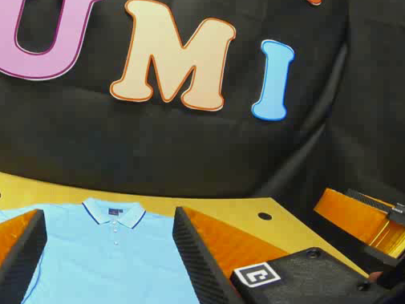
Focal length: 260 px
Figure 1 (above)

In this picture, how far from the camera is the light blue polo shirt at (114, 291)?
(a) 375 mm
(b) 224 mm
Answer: (a) 375 mm
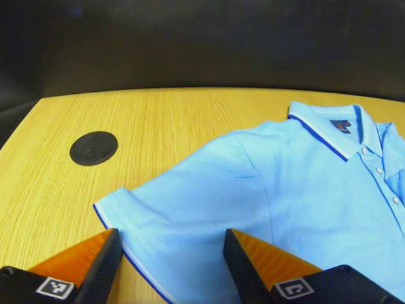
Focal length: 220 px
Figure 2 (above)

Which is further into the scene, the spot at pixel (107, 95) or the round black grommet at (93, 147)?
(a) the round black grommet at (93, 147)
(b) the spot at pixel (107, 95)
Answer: (b) the spot at pixel (107, 95)
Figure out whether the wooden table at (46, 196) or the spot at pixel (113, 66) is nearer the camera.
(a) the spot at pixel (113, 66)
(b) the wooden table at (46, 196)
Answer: (b) the wooden table at (46, 196)
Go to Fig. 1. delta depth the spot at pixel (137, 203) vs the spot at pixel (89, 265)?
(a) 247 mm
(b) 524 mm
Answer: (a) 247 mm
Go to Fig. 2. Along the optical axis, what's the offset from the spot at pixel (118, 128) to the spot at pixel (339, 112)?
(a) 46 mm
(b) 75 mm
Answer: (a) 46 mm
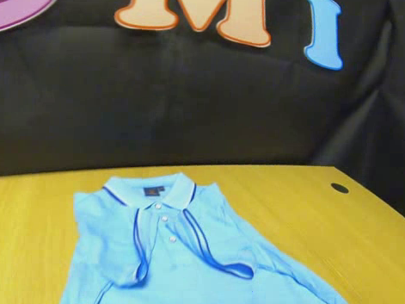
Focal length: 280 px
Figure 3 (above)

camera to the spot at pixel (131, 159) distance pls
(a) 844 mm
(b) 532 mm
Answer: (b) 532 mm
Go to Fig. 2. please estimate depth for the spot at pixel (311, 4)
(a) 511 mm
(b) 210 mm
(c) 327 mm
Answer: (b) 210 mm
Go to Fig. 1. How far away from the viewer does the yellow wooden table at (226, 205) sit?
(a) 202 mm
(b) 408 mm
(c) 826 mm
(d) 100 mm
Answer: (c) 826 mm
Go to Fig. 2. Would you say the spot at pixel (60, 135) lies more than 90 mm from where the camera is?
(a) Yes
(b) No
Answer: (a) Yes
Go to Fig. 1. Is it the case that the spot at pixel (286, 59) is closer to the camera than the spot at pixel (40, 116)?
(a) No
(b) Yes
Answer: (a) No
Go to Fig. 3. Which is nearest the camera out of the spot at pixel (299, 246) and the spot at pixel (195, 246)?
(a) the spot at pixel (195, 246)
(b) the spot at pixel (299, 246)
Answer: (a) the spot at pixel (195, 246)
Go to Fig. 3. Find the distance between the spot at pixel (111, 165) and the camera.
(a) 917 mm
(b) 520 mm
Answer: (b) 520 mm
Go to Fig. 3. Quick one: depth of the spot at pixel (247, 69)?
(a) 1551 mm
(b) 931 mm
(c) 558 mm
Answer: (c) 558 mm
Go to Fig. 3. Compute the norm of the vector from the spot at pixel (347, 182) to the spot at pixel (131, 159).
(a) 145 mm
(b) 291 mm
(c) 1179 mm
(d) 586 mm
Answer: (d) 586 mm
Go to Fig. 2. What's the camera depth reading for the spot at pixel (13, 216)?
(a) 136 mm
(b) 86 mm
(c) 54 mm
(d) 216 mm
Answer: (a) 136 mm
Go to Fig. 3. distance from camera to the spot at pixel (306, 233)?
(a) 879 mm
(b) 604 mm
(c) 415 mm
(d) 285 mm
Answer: (c) 415 mm
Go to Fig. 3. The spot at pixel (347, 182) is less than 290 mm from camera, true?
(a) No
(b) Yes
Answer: (a) No
